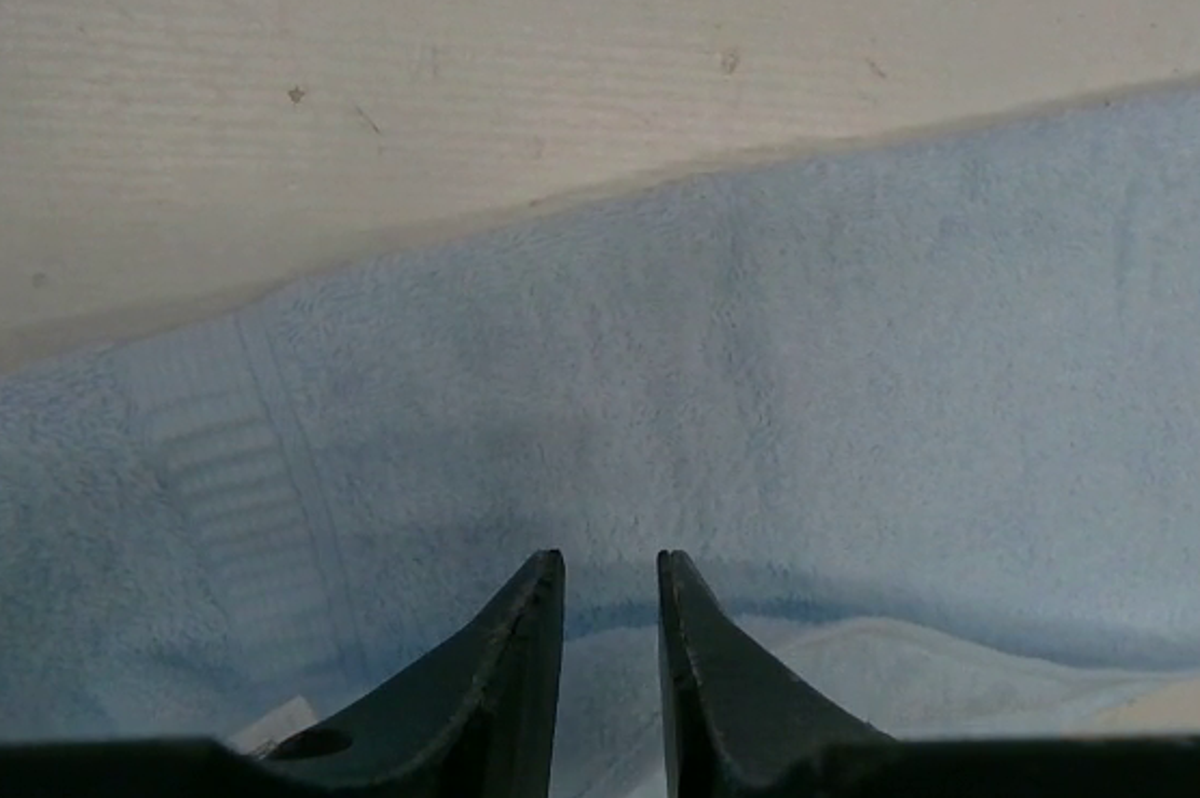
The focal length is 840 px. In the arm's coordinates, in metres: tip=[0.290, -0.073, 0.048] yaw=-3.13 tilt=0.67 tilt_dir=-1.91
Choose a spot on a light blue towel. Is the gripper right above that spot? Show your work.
Light blue towel: at (974, 404)
Where the gripper would land: (575, 499)
Error right in the image ≈ 0.099 m
Error up in the image ≈ 0.016 m
Image right, in the arm's axes = (cos(yaw), sin(yaw)) = (cos(-3.13), sin(-3.13)) = (-1.000, -0.012)
Image up, in the arm's axes = (-sin(yaw), cos(yaw)) = (0.012, -1.000)
Move = error right × image right + error up × image up = 0.099 × (-1.000, -0.012) + 0.016 × (0.012, -1.000) = (-0.099, -0.017) m
Target = tip + move = (0.290, -0.073) + (-0.099, -0.017) = (0.191, -0.090) m
Distance to move = √((-0.099)² + (-0.017)²) = 0.100 m
Lined up (within 0.02 m)? 0.100 ≥ 0.02, so no
